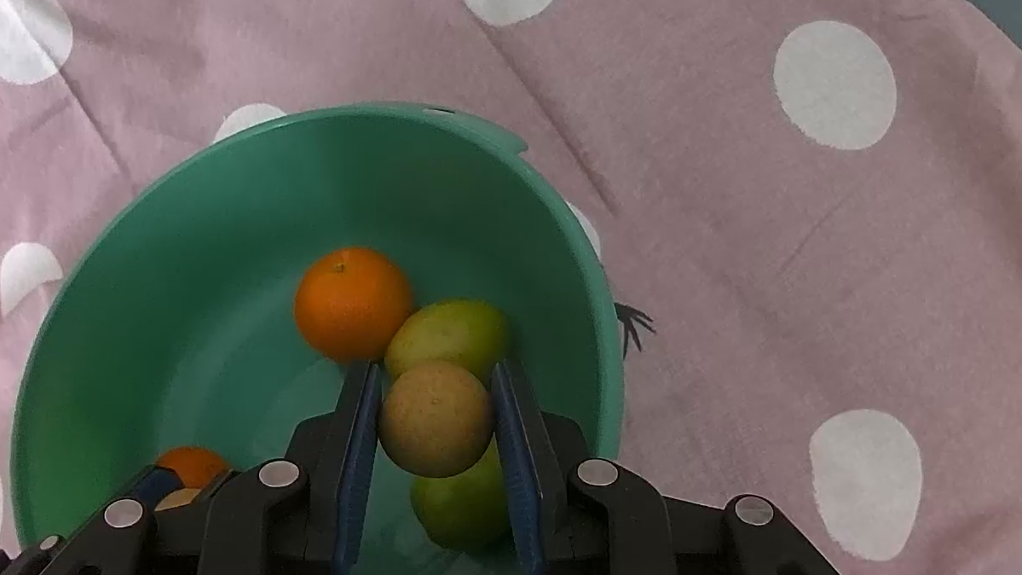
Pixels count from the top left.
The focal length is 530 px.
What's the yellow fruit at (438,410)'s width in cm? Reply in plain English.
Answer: About 2.4 cm across.
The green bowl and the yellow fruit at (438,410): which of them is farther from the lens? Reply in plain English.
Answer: The green bowl, by depth.
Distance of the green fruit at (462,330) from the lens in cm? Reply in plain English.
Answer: The camera is 17.1 cm from the green fruit at (462,330).
